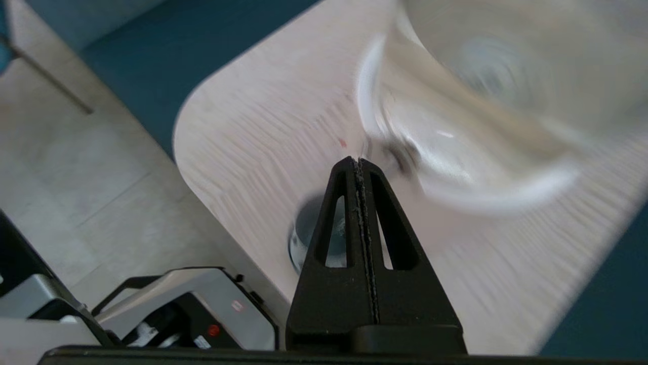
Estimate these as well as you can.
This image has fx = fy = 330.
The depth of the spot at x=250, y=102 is 2 feet.
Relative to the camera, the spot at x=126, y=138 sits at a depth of 5 feet.
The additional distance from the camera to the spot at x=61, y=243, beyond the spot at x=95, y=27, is 1 foot.
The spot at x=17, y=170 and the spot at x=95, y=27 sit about 3 feet from each other.
